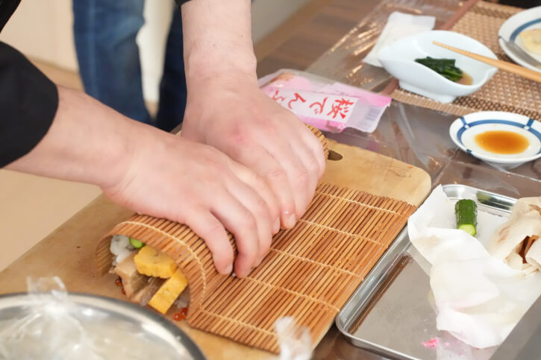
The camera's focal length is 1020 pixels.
what depth is the blue and white ceramic dish at pixel (506, 124) at
[inches] Answer: 39.2 in
